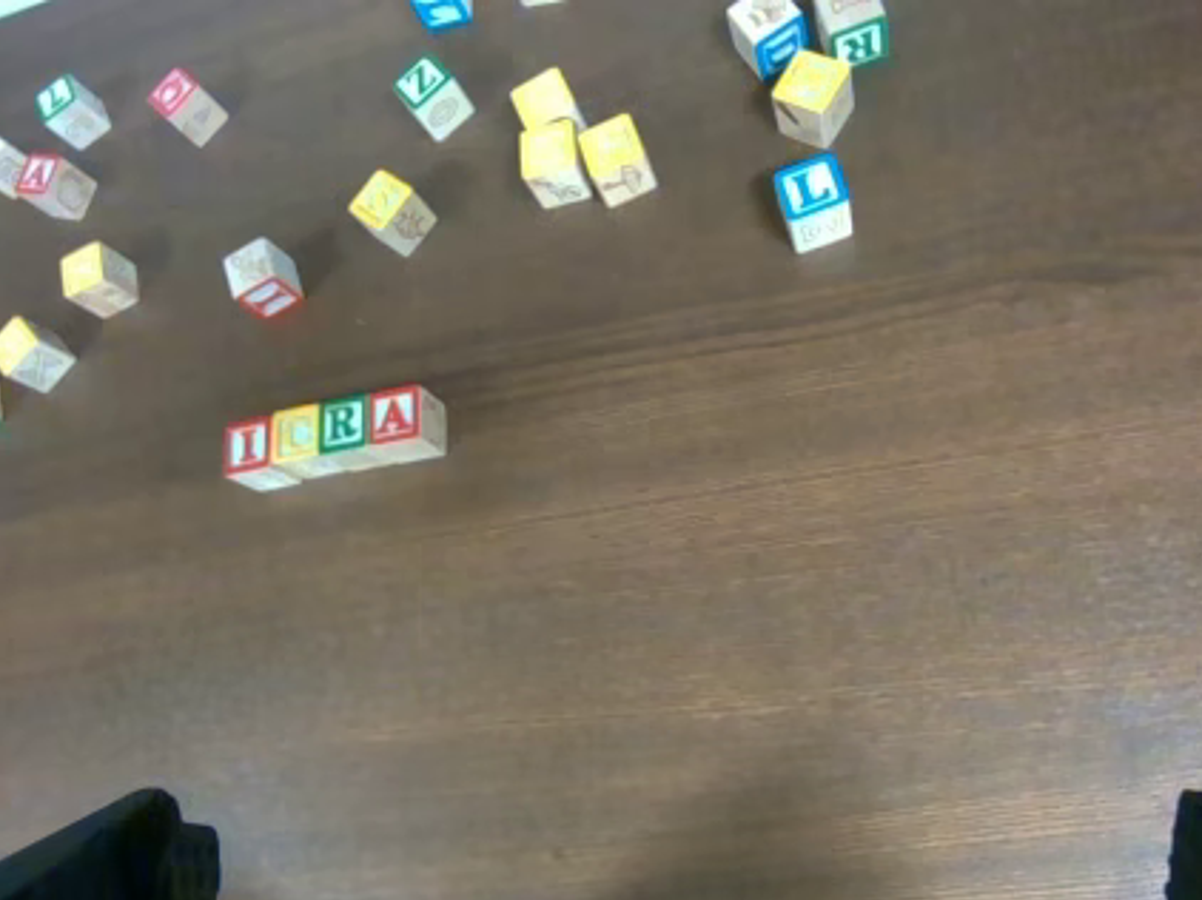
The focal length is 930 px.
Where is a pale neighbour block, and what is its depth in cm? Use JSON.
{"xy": [394, 212], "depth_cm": 52.4}
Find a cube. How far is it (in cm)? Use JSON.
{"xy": [260, 269], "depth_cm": 54.0}
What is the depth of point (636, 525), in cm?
46.5
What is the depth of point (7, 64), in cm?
71.2
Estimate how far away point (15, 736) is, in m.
0.537
